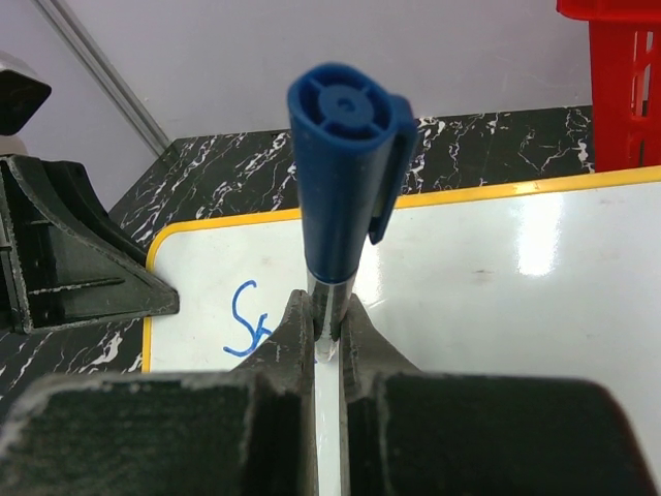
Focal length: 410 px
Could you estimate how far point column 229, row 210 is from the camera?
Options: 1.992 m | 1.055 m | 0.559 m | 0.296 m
0.559 m
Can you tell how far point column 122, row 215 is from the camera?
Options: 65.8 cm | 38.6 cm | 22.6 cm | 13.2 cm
65.8 cm
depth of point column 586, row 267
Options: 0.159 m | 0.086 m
0.159 m
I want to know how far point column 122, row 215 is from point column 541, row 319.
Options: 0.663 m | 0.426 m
0.663 m
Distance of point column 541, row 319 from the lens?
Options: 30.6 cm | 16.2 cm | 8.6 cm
16.2 cm
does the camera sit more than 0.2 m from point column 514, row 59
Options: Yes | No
Yes
